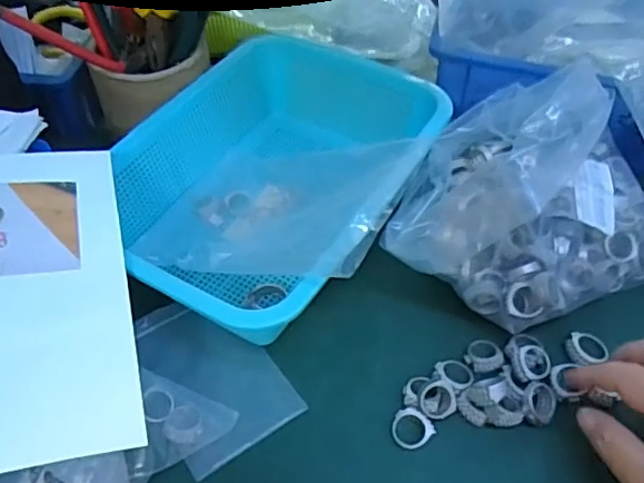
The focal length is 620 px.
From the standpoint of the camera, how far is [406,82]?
0.494 metres

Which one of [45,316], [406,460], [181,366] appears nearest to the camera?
[45,316]

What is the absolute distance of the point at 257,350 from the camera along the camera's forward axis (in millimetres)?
419

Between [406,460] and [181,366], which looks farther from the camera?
[181,366]

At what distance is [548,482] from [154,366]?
251mm

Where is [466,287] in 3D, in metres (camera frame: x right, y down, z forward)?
(0.095, 0.031, 0.417)

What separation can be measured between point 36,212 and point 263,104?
0.235 metres

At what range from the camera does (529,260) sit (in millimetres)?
412

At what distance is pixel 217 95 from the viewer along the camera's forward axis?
505 mm

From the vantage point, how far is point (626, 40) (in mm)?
459

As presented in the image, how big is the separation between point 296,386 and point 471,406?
0.109m

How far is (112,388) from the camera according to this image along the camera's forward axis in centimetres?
31.7

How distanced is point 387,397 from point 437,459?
1.82 inches

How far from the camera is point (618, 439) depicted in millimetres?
328

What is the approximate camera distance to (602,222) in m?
0.414

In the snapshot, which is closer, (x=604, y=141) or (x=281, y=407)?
(x=281, y=407)

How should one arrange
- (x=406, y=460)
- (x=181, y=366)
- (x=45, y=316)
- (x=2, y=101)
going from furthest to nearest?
1. (x=2, y=101)
2. (x=181, y=366)
3. (x=406, y=460)
4. (x=45, y=316)

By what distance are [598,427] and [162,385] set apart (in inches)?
10.12

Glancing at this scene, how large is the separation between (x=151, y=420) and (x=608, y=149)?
14.64 inches

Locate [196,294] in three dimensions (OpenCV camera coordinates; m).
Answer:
(-0.075, 0.032, 0.370)

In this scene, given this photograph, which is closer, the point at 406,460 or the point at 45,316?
the point at 45,316

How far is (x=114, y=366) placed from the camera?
323 mm

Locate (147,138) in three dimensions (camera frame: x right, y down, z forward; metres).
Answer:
(-0.127, -0.075, 0.446)
